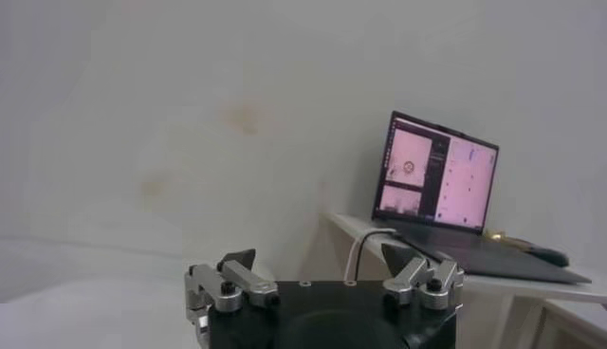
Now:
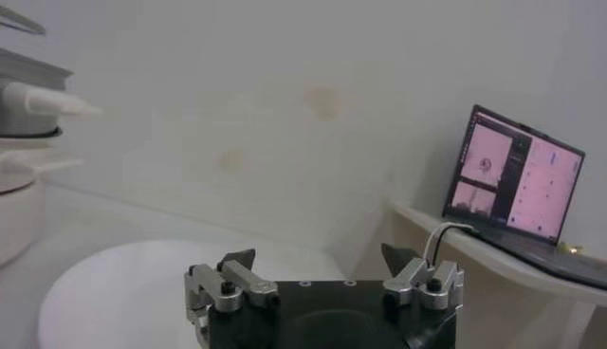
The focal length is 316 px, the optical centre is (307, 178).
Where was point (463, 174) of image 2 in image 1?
[388, 178]
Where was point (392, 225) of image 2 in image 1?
[328, 232]
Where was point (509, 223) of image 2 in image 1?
[436, 219]
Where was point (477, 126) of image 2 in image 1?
[397, 131]
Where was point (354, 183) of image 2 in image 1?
[286, 195]
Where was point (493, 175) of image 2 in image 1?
[417, 176]
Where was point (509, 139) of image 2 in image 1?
[429, 141]
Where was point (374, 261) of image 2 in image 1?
[316, 268]
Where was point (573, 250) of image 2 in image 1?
[497, 237]
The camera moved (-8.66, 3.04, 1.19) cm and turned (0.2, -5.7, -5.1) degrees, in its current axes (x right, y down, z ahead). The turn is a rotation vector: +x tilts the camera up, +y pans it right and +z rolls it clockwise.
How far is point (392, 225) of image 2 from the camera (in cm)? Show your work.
In image 1: (328, 232)
Lens distortion: small
Without the rotation = (328, 232) rotated by (-0.2, 5.7, 5.1) degrees = (355, 237)
Shift in x = 355 − 392 = -37 px
Pixels from centre = 355 − 307 = 48 px
Depth = (focal length × move right − pixels from centre × move ahead) ÷ shift = (316 × (-8.66) − 48 × 1.19) ÷ (-37) = (-2736.56 − 57.12) ÷ (-37) = -2793.68 ÷ (-37) = 75.5 cm
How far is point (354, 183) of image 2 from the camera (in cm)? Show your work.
In image 1: (286, 195)
Lens distortion: small
Without the rotation = (286, 195) rotated by (-0.2, 5.7, 5.1) degrees = (316, 196)
Shift in x = 316 − 354 = -38 px
Pixels from centre = 316 − 307 = 9 px
Depth = (focal length × move right − pixels from centre × move ahead) ÷ shift = (316 × (-8.66) − 9 × 1.19) ÷ (-38) = (-2736.56 − 10.71) ÷ (-38) = -2747.27 ÷ (-38) = 72.3 cm
